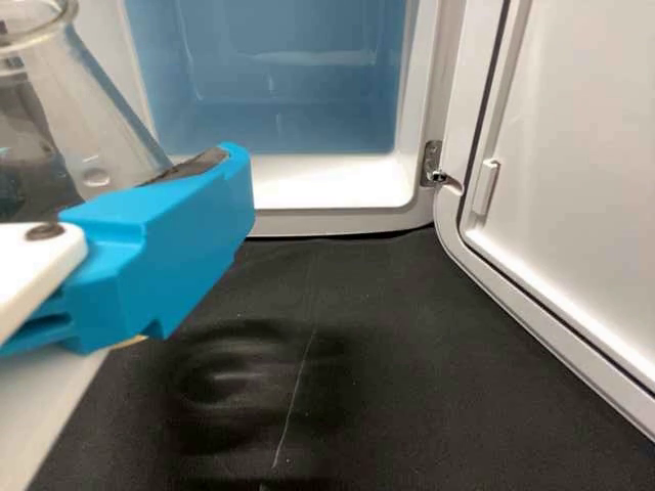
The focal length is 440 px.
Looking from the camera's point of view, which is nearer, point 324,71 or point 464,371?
point 464,371

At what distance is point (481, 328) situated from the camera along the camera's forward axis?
0.28 meters

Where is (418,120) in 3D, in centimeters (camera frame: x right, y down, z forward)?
(6.1, -8.4, 30.3)

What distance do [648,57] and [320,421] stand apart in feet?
0.68

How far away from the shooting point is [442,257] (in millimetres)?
340

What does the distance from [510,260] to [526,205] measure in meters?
0.04

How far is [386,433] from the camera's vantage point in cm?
21.4

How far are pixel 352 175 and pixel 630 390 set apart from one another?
231 millimetres

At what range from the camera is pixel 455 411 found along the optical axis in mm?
226

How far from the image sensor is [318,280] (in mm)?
314

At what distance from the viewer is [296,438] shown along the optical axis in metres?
0.21

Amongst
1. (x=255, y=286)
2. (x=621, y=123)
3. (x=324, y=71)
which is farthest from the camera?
(x=324, y=71)

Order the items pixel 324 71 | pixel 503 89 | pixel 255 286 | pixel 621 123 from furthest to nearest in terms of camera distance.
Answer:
pixel 324 71 > pixel 255 286 > pixel 503 89 > pixel 621 123

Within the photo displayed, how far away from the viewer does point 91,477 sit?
190 millimetres

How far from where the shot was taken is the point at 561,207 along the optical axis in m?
0.22

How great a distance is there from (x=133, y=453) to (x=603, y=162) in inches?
9.62

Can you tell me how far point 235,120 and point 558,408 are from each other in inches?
13.66

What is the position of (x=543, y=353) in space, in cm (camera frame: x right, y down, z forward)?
(12.6, 6.4, 26.3)

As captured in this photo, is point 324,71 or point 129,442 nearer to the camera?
point 129,442

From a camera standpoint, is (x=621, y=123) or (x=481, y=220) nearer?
(x=621, y=123)

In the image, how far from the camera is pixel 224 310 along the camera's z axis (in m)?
0.28

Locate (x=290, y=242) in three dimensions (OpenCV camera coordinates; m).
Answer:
(-0.030, -0.001, 0.349)

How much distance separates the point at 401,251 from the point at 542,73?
0.525ft
